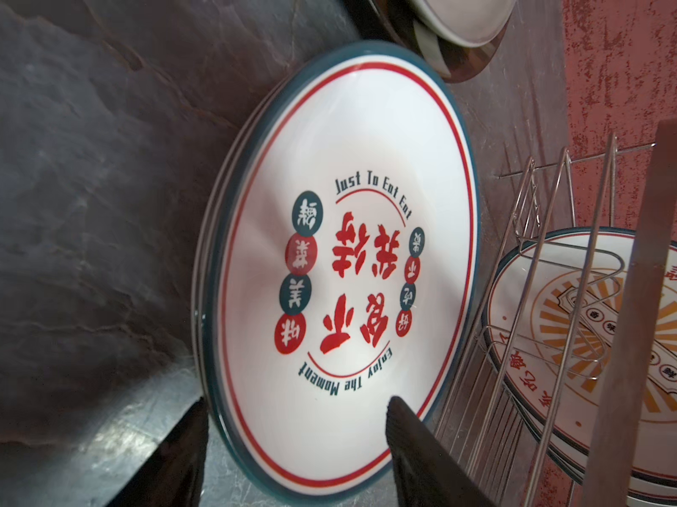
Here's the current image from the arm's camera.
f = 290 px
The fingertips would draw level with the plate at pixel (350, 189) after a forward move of 7.4 centimetres.
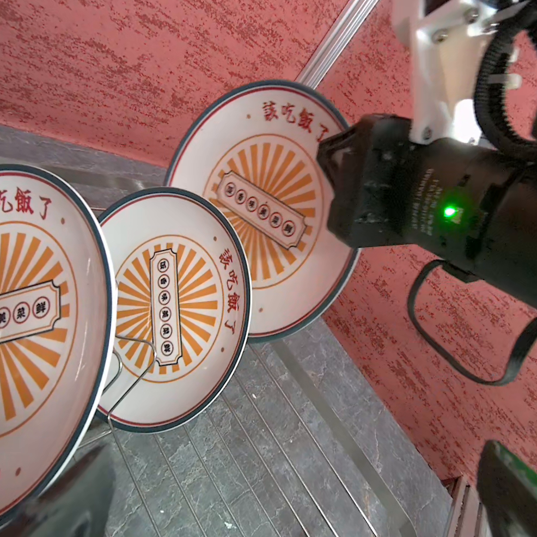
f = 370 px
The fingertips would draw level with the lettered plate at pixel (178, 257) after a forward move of 20.9 centimetres.
